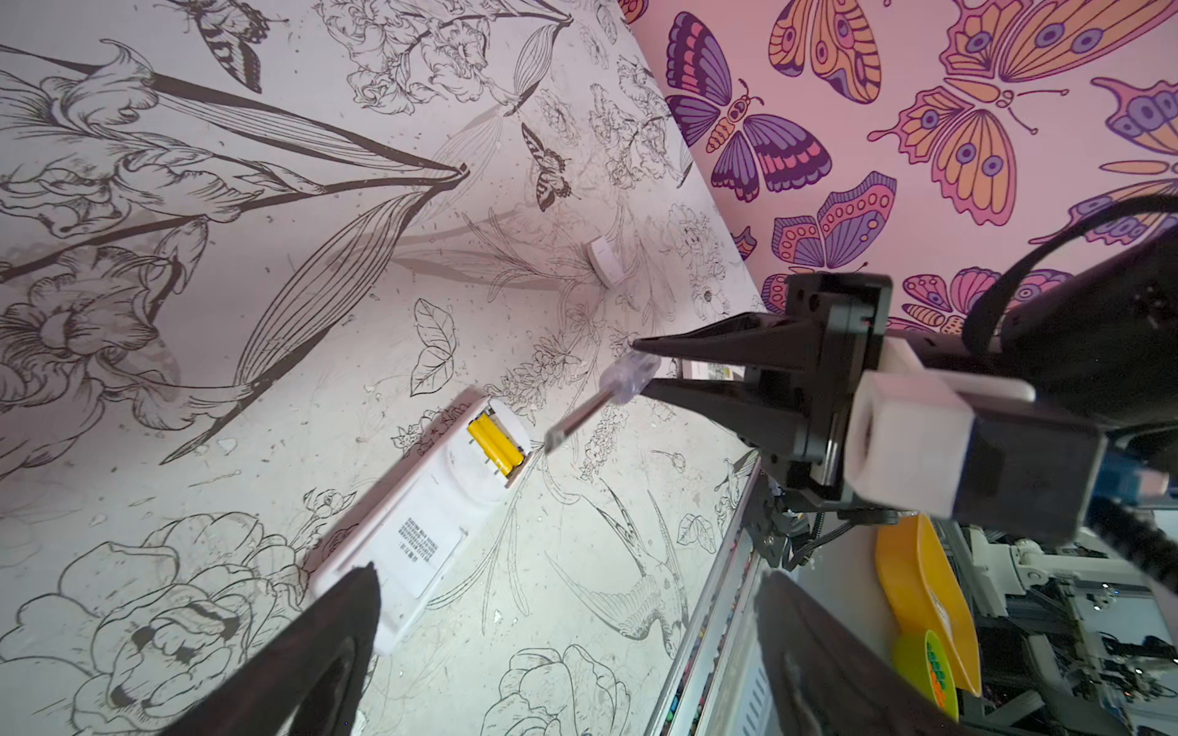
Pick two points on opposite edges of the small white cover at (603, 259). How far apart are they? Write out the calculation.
Actual span ≈ 5.0 cm
Edges: (594, 239), (616, 284)
Span in pixels = √((616 - 594)² + (284 - 239)²) = 50 px
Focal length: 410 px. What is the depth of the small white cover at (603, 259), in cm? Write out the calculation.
Distance from the camera = focal length · actual span / span in pixels = 410 · 5.0 / 50 = 41.0 cm
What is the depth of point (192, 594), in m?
0.18
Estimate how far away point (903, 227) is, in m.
0.60
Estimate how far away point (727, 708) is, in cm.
38.0
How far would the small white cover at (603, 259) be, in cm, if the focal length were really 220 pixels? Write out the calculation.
Distance from the camera = focal length · actual span / span in pixels = 220 · 5.0 / 50 = 22.0 cm
